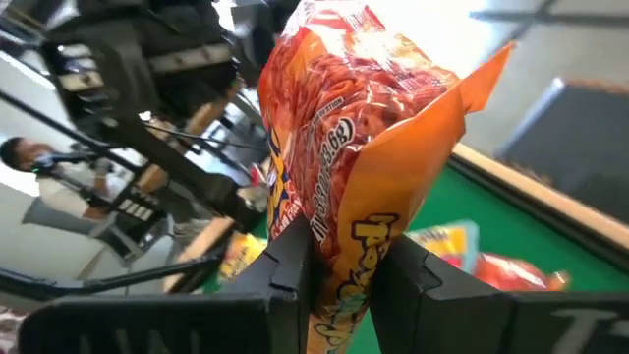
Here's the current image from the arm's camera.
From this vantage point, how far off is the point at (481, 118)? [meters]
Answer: 1.611m or so.
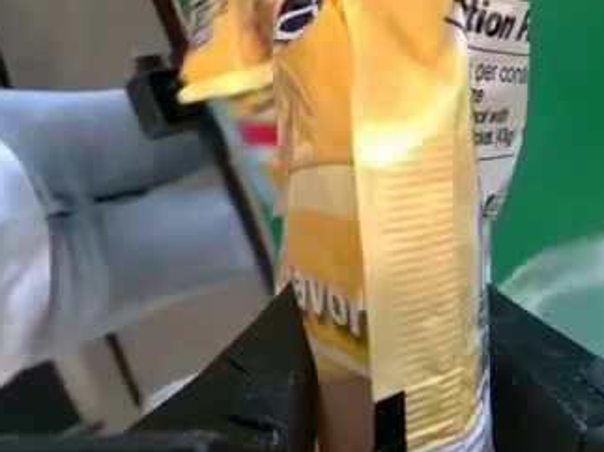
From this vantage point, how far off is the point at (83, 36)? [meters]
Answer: 1.988m or so.
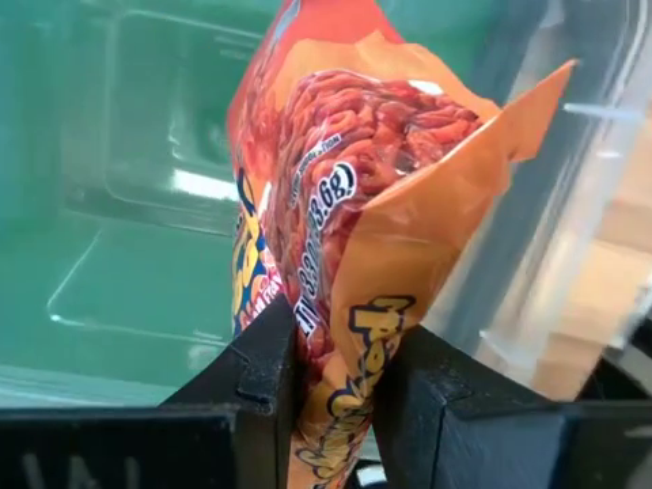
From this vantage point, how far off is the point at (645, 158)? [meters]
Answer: 0.296m or so.
